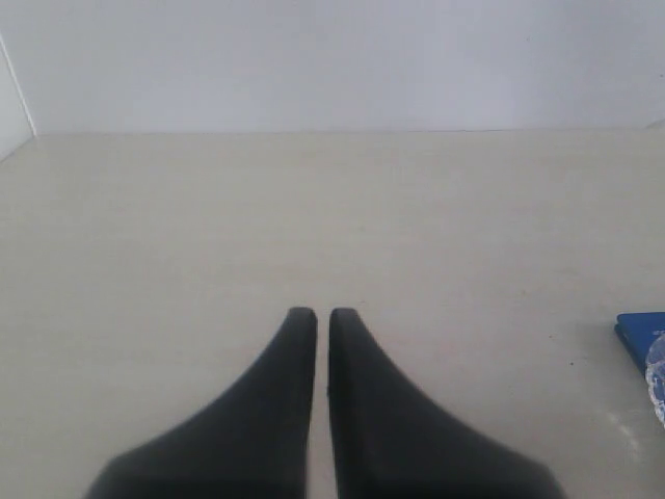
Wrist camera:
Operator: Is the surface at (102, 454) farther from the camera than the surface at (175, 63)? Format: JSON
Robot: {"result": false}
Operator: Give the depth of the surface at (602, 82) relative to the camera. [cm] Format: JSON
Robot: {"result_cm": 60.9}
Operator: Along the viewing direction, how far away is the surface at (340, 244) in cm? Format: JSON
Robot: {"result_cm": 45.2}
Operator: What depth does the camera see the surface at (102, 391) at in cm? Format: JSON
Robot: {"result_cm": 32.7}
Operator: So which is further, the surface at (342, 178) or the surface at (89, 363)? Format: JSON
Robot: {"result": "surface at (342, 178)"}
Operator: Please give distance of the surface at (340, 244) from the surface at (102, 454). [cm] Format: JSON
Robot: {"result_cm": 24.0}
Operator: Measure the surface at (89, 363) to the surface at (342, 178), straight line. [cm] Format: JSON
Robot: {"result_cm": 30.7}
